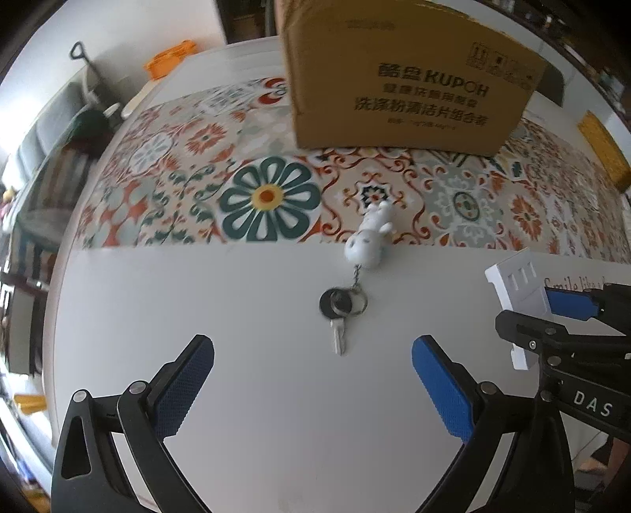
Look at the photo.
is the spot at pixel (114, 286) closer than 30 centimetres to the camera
yes

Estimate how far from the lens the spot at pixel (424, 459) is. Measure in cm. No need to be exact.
12 centimetres

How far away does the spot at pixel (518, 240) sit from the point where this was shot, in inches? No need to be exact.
7 inches

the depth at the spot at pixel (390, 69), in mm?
128 millimetres

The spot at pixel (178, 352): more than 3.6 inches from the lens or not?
yes

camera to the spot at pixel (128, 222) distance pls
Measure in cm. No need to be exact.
21 centimetres

